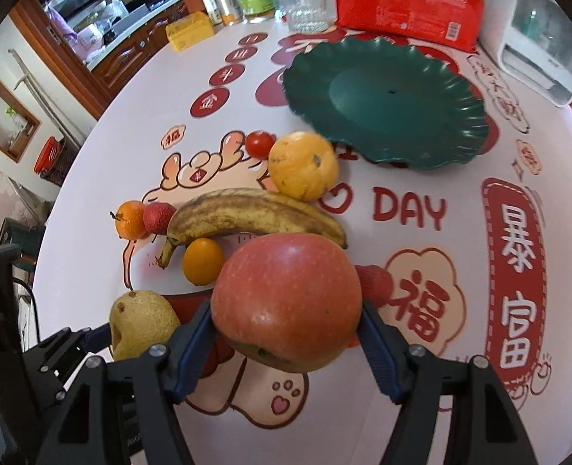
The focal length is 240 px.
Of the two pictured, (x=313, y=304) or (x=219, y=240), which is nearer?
(x=313, y=304)

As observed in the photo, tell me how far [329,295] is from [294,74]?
9.96 inches

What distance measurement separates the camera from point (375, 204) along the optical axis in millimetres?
189

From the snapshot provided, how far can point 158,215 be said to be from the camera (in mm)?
185

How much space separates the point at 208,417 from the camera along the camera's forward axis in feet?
0.485

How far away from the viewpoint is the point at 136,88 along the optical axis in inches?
14.13

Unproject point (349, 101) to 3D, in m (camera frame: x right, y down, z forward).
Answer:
(0.070, -0.145, 0.228)

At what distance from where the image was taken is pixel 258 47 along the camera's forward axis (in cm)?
32.0

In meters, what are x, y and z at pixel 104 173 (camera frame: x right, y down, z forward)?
(-0.269, -0.090, 0.273)

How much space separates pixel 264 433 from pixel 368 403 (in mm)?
85

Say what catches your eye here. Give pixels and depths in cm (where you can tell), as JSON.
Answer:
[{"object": "red package", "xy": [407, 5]}, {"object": "yellow-orange fruit", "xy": [303, 165], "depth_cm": 15.6}, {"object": "glass", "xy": [311, 12]}, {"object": "empty green plate", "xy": [387, 99], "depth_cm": 22.1}, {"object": "yellow box", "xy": [190, 30]}, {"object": "white appliance", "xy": [544, 48]}]

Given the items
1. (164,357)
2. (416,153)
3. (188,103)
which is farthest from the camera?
(188,103)

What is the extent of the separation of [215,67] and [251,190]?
295mm

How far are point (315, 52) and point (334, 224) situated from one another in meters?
0.249

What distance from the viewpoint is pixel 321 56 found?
24.9 centimetres

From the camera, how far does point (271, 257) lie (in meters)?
0.094

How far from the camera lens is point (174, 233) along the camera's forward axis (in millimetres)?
181

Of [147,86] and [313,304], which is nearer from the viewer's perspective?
[313,304]
